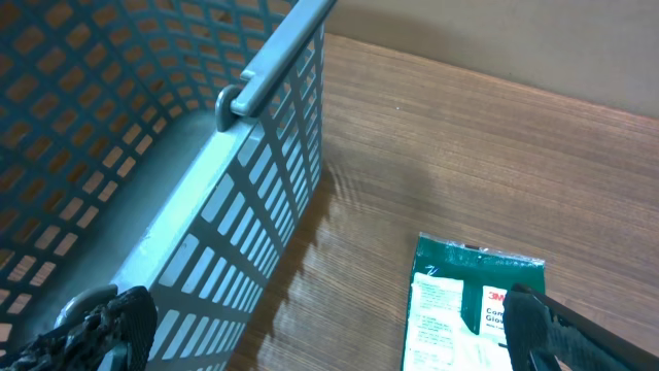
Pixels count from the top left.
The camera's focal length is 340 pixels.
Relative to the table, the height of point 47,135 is 16 cm.
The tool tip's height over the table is 29 cm.
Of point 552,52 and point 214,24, point 214,24 is higher.
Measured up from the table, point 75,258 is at 3 cm.
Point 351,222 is 0 cm above the table.
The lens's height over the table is 39 cm.
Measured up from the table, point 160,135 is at 4 cm.
